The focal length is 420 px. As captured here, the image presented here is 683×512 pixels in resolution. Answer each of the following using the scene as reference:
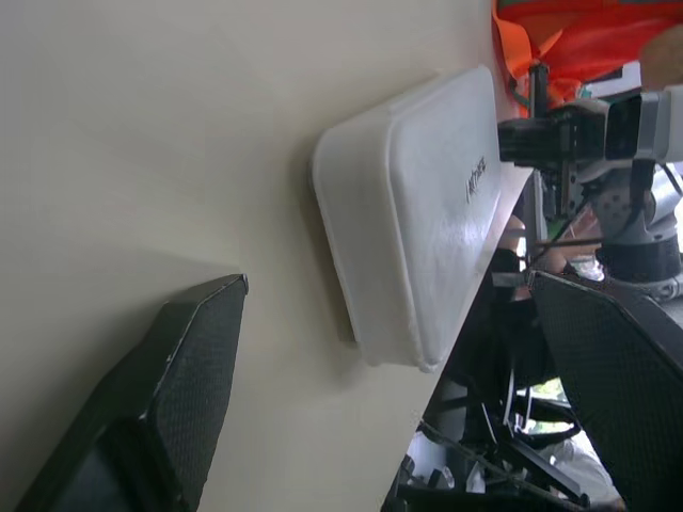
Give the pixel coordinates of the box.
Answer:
(416, 224)

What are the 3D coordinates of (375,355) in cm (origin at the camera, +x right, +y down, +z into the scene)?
(1.1, 3.3, 14.0)

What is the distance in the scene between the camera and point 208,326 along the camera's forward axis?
75 mm

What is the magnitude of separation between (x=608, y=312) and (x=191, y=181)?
85 mm

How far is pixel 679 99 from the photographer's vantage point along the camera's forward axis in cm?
29.3

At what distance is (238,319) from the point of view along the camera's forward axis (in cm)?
8.8

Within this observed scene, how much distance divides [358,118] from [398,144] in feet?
0.05

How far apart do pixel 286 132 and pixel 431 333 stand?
7.2 centimetres

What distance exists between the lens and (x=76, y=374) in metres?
0.07

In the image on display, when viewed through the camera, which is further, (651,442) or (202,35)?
(202,35)

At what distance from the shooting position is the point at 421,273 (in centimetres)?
11.8

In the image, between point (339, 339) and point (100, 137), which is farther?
point (339, 339)

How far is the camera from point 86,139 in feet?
0.24

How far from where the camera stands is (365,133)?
10.7 cm

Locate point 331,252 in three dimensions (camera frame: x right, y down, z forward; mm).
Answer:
(-3, -2, 136)

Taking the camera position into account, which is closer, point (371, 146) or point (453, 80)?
point (371, 146)

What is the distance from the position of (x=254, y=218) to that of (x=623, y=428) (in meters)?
0.09

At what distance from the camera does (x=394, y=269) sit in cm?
11.5
